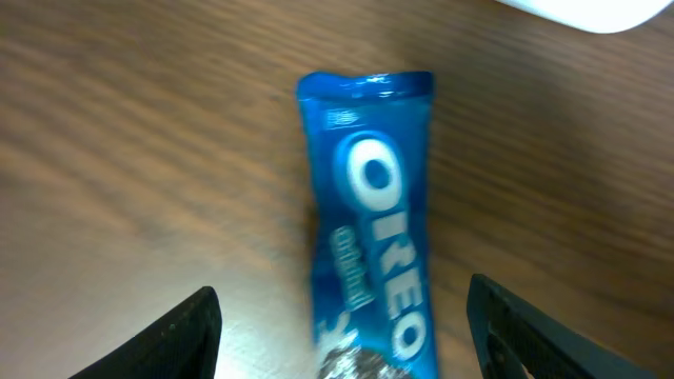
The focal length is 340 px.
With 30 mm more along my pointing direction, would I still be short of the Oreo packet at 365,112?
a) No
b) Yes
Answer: b)
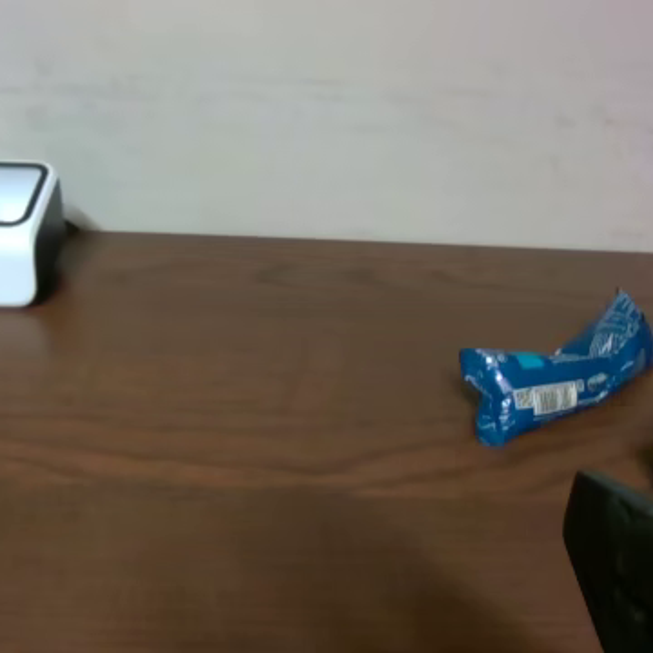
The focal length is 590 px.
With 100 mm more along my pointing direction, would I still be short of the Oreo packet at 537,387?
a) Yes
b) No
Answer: a)
